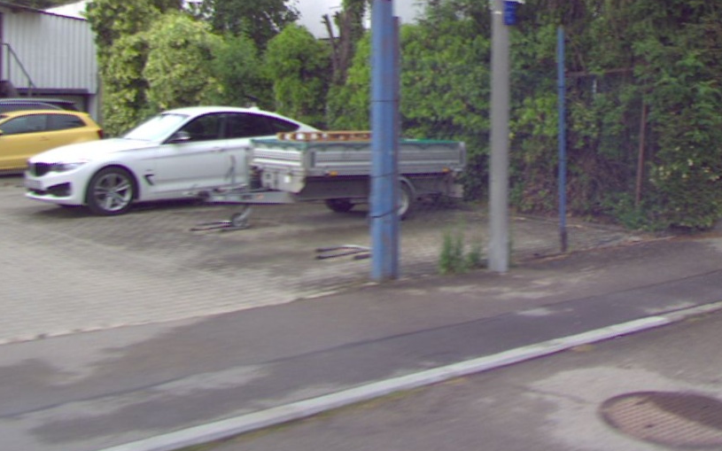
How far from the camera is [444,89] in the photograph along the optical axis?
13220mm

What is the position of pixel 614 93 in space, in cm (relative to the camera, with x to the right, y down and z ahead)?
(327, -162, 1099)

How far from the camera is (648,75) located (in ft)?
33.8

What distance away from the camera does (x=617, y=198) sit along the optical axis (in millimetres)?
11281

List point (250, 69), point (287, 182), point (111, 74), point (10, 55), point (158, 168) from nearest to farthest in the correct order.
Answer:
point (287, 182), point (158, 168), point (250, 69), point (111, 74), point (10, 55)

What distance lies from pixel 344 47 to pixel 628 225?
766cm

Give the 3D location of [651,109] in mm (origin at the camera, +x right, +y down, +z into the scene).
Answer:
(3677, -1388, 10748)

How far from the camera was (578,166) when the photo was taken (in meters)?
11.8

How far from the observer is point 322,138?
11.7 metres

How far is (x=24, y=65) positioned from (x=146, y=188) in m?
14.6

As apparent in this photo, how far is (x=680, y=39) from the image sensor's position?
9.51 meters

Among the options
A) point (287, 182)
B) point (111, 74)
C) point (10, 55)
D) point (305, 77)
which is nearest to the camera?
point (287, 182)

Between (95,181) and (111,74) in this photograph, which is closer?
(95,181)

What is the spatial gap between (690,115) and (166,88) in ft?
44.2

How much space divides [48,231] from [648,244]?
7.06 metres

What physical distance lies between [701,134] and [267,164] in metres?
5.58

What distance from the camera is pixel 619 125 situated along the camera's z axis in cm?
1096

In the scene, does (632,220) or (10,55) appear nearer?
(632,220)

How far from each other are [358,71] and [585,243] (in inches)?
284

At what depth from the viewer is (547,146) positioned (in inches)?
470

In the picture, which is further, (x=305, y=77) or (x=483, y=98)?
(x=305, y=77)

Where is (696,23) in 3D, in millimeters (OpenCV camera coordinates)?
(3772, -2154, 9377)

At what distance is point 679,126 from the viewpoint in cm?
965
